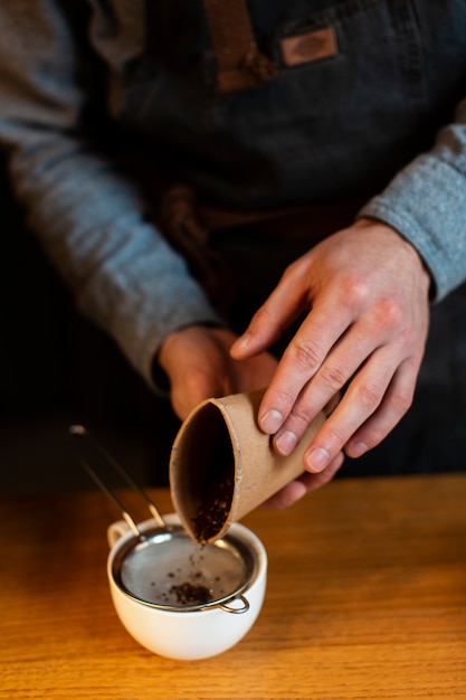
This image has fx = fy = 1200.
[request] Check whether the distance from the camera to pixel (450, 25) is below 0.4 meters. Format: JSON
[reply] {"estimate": false}
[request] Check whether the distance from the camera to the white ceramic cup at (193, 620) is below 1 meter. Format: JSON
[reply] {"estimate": true}
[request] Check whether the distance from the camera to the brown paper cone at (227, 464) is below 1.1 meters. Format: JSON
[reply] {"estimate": true}
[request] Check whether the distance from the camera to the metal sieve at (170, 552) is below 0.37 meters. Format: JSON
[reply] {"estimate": false}
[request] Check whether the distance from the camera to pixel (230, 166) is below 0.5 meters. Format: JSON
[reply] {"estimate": false}
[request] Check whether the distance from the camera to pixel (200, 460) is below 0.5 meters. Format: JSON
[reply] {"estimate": false}
